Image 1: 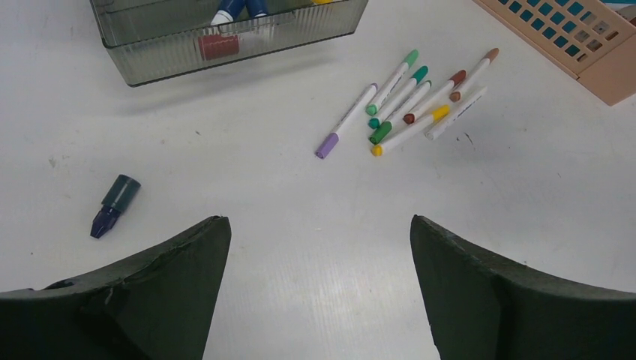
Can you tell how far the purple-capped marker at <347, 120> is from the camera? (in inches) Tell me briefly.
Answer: Roughly 14.5 inches.
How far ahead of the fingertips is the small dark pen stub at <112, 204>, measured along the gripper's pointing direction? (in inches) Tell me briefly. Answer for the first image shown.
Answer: Looks like 3.4 inches.
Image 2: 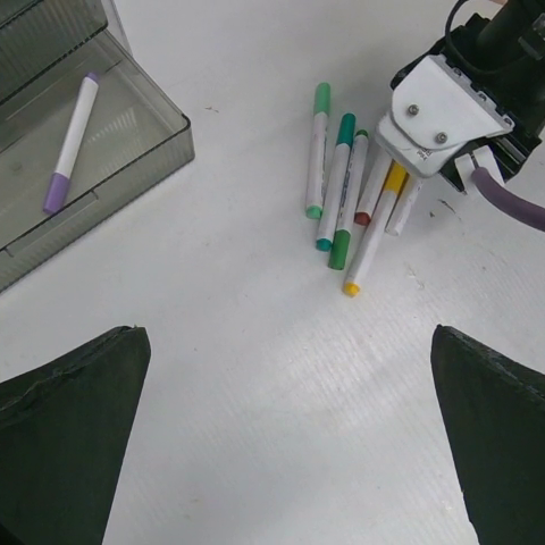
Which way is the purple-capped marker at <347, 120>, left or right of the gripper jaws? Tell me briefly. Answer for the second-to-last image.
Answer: Right, that's it.
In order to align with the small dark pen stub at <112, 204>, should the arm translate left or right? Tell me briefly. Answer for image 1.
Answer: Left, that's it.
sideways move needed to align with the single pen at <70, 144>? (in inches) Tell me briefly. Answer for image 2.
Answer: Roughly 6.9 inches to the left.
